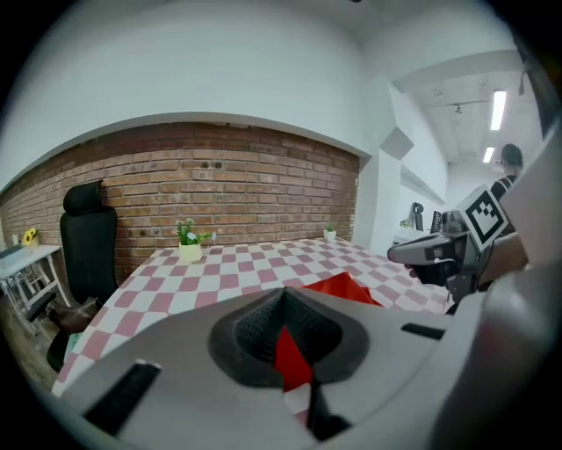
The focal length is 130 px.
Q: Point [205, 128] is it farther from camera than point [313, 152]?
A: Nope.
Q: How far from the camera would you say point [296, 127] is (centimeters)? A rough figure will do. Leave out the unit.
A: 61
Q: Please report the distance between the lens and point [360, 284]. Give it in centimeters. A rough figure will do. Leave out the unit.
A: 42
